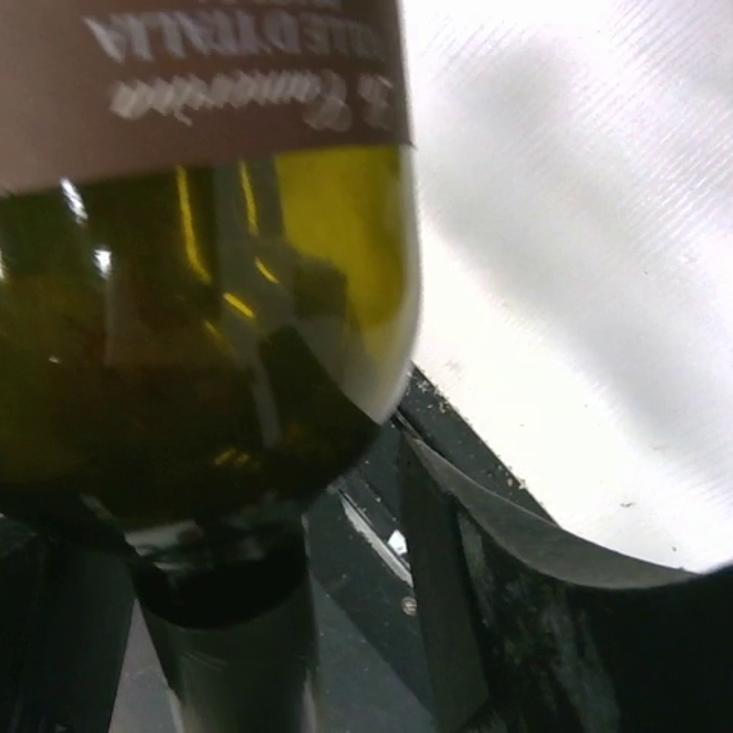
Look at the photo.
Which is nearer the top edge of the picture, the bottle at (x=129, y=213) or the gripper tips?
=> The bottle at (x=129, y=213) is closer to the top edge than the gripper tips.
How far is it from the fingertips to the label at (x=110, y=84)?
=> About 10.9 centimetres straight-line.
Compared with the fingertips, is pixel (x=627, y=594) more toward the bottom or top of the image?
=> Pixel (x=627, y=594) is nearer the bottom of the image than the fingertips.
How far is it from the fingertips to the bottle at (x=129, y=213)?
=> About 10.3 centimetres straight-line.
